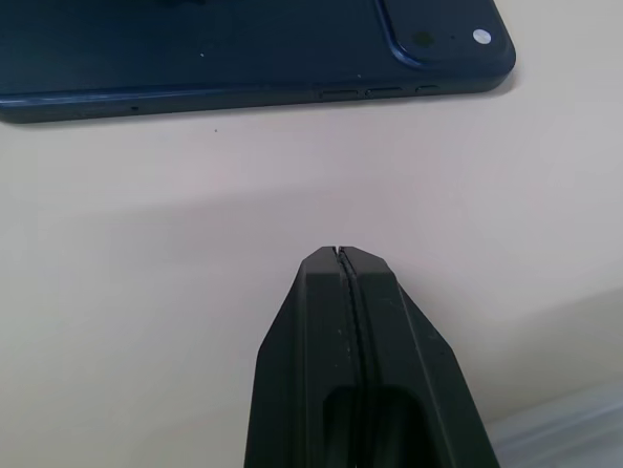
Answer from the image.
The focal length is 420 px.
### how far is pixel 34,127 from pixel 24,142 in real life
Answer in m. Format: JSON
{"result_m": 0.005}

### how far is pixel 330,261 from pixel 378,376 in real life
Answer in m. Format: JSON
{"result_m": 0.029}

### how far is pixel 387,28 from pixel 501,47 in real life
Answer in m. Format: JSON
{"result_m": 0.040}

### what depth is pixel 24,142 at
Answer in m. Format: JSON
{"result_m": 0.107}

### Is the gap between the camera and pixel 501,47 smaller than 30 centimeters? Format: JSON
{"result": true}

